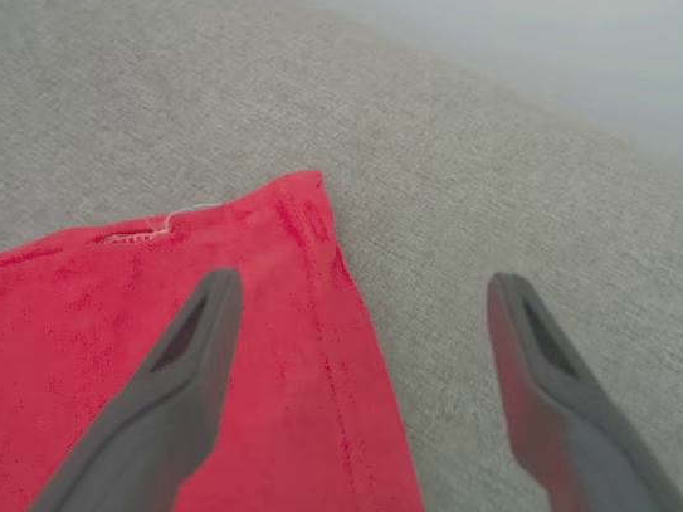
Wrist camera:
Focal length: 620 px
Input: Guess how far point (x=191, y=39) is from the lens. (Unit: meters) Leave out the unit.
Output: 0.269
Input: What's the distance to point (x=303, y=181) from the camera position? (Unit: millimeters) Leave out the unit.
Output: 232
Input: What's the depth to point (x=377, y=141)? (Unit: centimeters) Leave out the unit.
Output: 24.7
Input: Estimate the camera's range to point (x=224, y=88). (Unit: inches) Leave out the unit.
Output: 10.0
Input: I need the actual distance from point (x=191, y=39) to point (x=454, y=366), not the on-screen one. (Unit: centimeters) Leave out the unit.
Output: 17.8
